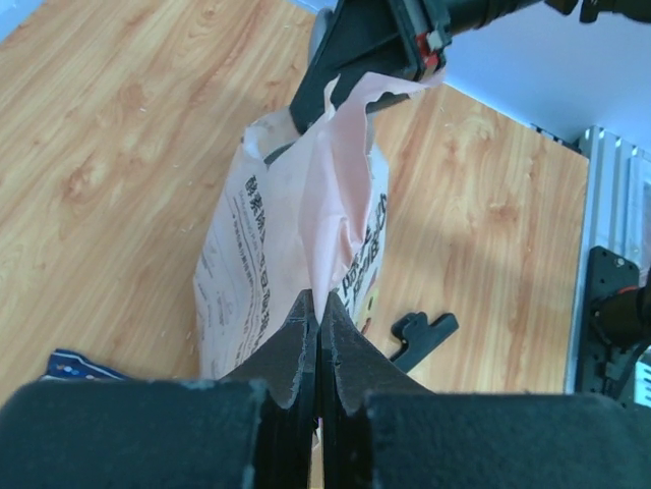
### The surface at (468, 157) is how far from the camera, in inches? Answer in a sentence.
The distance between the lens and the surface at (468, 157) is 23 in.

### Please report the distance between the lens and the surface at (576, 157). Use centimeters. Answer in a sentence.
The surface at (576, 157) appears at a camera distance of 63 cm.

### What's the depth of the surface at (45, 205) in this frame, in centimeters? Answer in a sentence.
The surface at (45, 205) lies at roughly 41 cm from the camera.

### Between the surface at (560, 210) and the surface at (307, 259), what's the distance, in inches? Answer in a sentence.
The direct distance between the surface at (560, 210) and the surface at (307, 259) works out to 21 in.

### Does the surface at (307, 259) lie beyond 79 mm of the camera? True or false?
true

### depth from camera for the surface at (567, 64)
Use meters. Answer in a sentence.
Relative to the camera, the surface at (567, 64) sits at a depth of 0.61 m.

